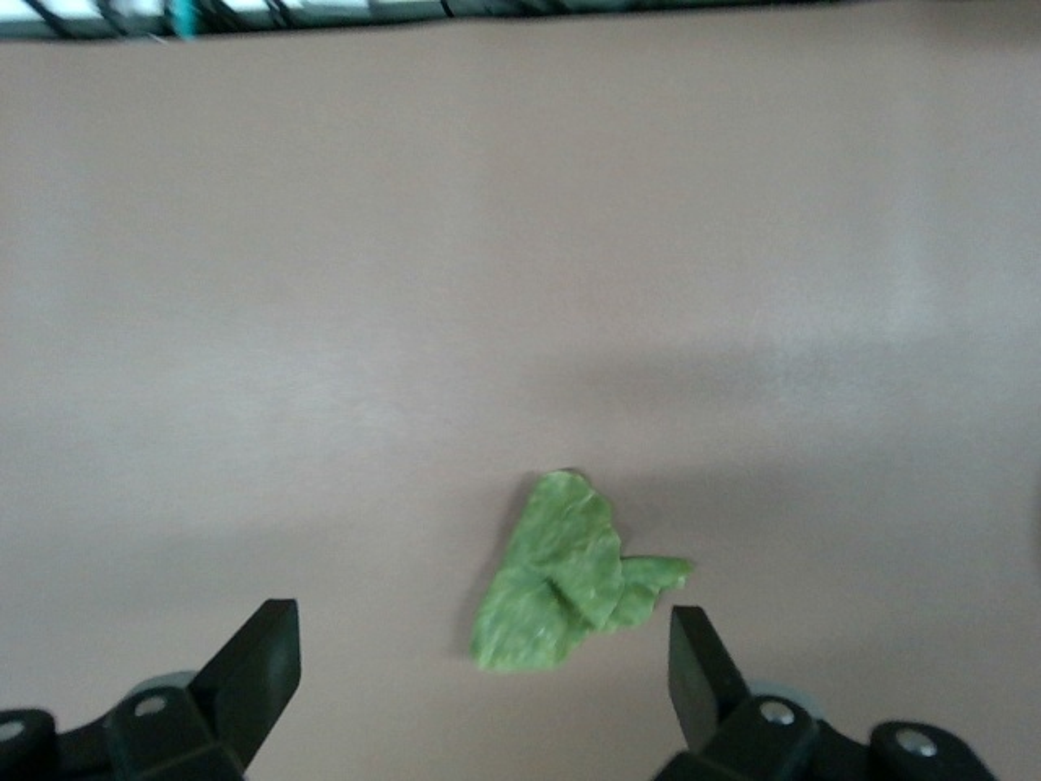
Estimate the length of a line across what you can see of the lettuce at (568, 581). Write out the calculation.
True size ≈ 10.1 cm
Edge pixels: (496, 670), (614, 527)
Size in pixels = √((614 − 496)² + (670 − 527)²) = 185 px
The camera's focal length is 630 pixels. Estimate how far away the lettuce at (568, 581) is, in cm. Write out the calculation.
Distance from the camera = focal length × true size / size in pixels = 630 × 10.1 / 185 = 34.4 cm
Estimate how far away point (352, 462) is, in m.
0.359
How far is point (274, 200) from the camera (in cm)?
35.8
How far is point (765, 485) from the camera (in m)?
0.366
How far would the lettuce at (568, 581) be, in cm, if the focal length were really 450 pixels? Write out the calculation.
Distance from the camera = focal length × true size / size in pixels = 450 × 10.1 / 185 = 24.6 cm
